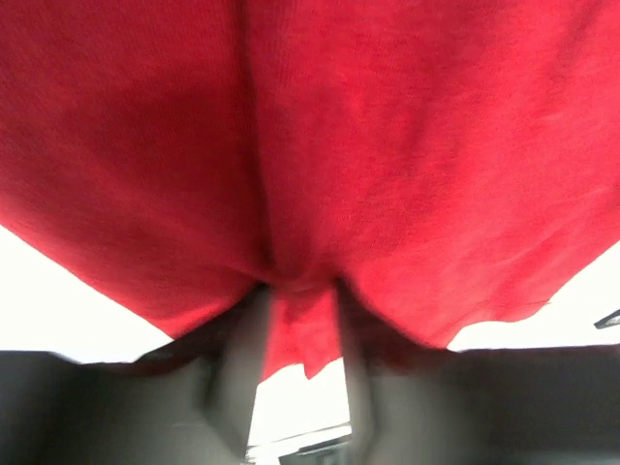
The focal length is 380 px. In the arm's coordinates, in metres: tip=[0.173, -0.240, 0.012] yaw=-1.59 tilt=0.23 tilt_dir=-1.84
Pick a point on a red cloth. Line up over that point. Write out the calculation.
Red cloth: at (201, 149)
Going straight down, the gripper lands at: (297, 279)
Error right in the picture ≈ -0.020 m
Error up in the picture ≈ 0.075 m
Picture right, in the arm's axes = (cos(yaw), sin(yaw)) = (cos(-1.59), sin(-1.59)) = (-0.019, -1.000)
Picture up, in the arm's axes = (-sin(yaw), cos(yaw)) = (1.000, -0.019)
Move = error right × picture right + error up × picture up = -0.020 × (-0.019, -1.000) + 0.075 × (1.000, -0.019) = (0.075, 0.019) m
Target = tip + move = (0.173, -0.240) + (0.075, 0.019) = (0.248, -0.221) m
Distance to move = √(0.075² + 0.019²) = 0.077 m
Lined up already (within 0.02 m)? 0.077 ≥ 0.02, so no
